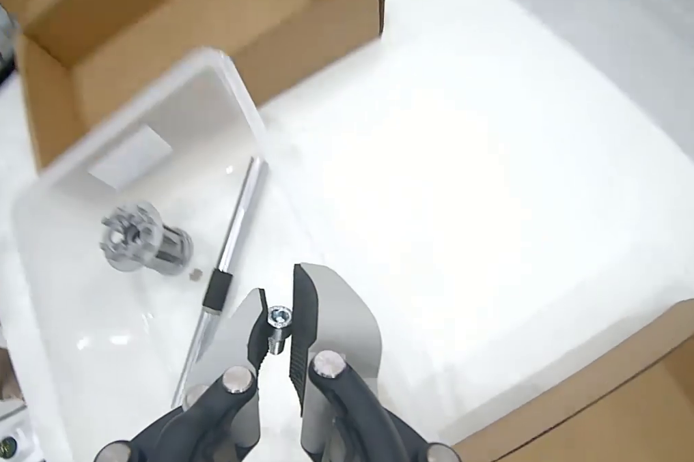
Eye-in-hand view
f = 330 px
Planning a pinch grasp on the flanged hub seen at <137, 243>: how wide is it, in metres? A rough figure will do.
About 0.05 m
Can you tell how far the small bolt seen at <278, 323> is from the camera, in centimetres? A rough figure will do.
About 12 cm
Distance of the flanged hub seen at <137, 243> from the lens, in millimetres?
About 261 mm
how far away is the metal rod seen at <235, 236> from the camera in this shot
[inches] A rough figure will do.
About 11 in
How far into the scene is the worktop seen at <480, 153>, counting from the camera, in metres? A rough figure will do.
About 0.24 m
